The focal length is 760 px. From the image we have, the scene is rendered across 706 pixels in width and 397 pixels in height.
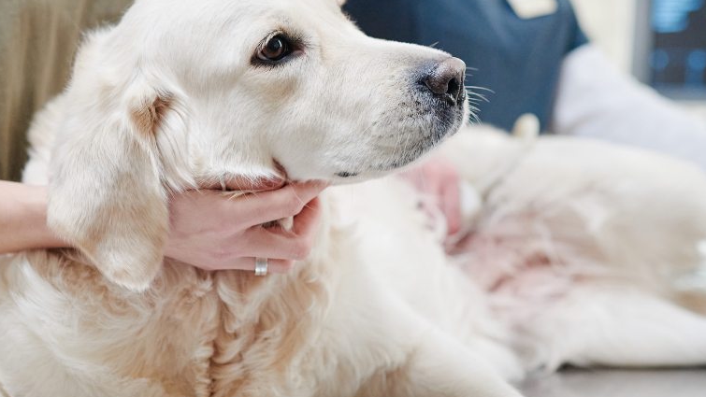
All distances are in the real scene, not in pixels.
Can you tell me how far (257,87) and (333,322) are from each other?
254 mm

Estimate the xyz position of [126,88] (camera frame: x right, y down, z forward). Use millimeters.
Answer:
(-211, -103, 695)

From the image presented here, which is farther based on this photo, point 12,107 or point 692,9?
point 692,9

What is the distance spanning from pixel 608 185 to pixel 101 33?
815 mm

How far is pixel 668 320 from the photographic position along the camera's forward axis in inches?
43.8

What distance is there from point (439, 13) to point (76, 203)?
86 cm

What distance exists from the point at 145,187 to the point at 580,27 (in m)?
1.26

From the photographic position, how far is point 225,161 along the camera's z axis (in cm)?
71

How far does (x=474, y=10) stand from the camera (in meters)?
1.36

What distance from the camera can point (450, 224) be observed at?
1.21m

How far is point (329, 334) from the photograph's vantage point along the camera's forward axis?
0.79 meters

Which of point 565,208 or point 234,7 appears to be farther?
point 565,208

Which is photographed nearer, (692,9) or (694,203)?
(694,203)

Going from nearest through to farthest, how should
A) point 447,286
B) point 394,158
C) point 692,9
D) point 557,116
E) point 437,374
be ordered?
1. point 394,158
2. point 437,374
3. point 447,286
4. point 557,116
5. point 692,9

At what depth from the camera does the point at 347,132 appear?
676 millimetres

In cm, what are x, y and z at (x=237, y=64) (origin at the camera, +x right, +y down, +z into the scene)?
(-11, -13, 70)

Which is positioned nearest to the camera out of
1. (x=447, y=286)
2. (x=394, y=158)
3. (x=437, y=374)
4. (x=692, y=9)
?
(x=394, y=158)

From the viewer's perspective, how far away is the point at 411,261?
1.01 metres

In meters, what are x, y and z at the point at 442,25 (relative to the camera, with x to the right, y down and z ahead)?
(0.16, -0.30, 1.33)

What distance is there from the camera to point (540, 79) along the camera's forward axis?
1.54m

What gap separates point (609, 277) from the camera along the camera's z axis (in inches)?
48.2

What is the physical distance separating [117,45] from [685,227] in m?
0.91

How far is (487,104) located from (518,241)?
31cm
